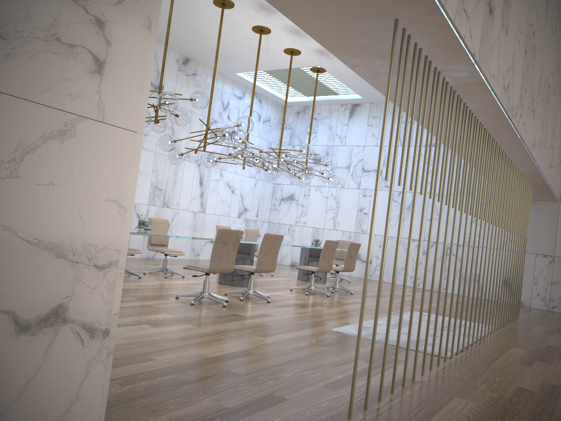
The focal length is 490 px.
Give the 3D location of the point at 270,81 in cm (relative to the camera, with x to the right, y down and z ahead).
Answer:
(-28, -374, 1415)

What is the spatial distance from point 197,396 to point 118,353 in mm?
990

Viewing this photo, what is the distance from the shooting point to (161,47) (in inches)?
446

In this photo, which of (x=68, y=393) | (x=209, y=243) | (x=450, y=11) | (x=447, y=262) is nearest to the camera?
(x=68, y=393)

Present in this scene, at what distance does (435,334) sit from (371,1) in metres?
2.85

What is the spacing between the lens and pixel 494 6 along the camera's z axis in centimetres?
396

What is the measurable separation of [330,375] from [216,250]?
2764 millimetres

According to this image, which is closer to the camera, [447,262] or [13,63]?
[13,63]

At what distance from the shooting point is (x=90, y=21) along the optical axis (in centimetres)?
98

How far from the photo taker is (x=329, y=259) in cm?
870

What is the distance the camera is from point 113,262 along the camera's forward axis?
1.07 m

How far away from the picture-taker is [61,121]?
0.95 metres

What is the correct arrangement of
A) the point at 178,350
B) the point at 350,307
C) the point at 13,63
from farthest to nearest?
the point at 350,307 > the point at 178,350 > the point at 13,63

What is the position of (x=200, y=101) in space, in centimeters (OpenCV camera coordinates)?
(-118, -161, 717)

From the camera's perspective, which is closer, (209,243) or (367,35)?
(367,35)

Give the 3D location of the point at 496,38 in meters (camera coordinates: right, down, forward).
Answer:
(1.84, -1.46, 4.13)

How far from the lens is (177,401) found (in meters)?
2.84

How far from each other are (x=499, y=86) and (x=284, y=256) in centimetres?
1113

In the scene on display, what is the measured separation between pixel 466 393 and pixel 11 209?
373 cm

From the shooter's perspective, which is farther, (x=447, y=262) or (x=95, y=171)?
(x=447, y=262)

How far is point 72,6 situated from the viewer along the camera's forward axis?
3.10ft

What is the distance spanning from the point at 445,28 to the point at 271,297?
5.22m

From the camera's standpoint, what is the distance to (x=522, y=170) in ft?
25.6
